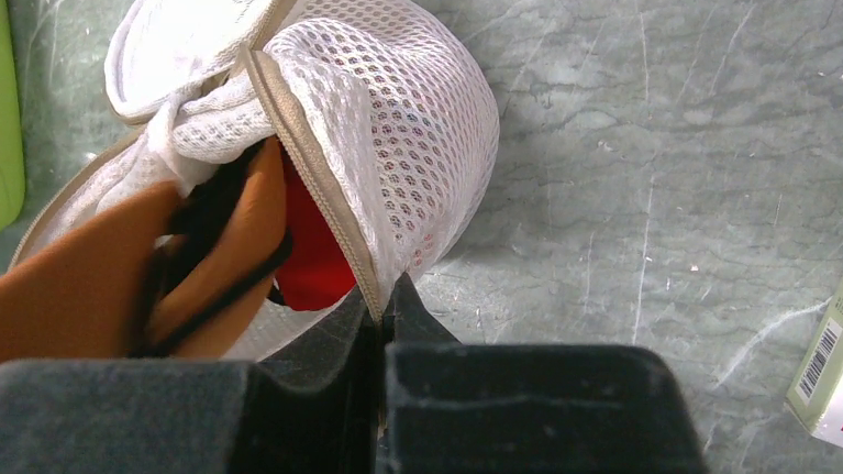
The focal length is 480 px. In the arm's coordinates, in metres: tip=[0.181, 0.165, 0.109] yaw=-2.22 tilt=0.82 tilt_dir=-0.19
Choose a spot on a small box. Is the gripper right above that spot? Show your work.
Small box: pixel (832, 357)
Where the gripper would land: (482, 231)
Error right in the picture ~ 0.136 m
Error up in the picture ~ -0.032 m
Picture right, in the arm's axes = (cos(yaw), sin(yaw)) = (cos(-2.22), sin(-2.22)) = (-0.605, -0.797)
Picture up, in the arm's axes = (-sin(yaw), cos(yaw)) = (0.797, -0.605)
Move = error right * picture right + error up * picture up = 0.136 * (-0.605, -0.797) + (-0.032) * (0.797, -0.605) = (-0.108, -0.089) m
Goal = tip + move = (0.181, 0.165) + (-0.108, -0.089) = (0.073, 0.076) m
Length of the move = sqrt((-0.108)**2 + (-0.089)**2) = 0.140 m
Lined up (within 0.02 m)? 0.140 >= 0.02, so no
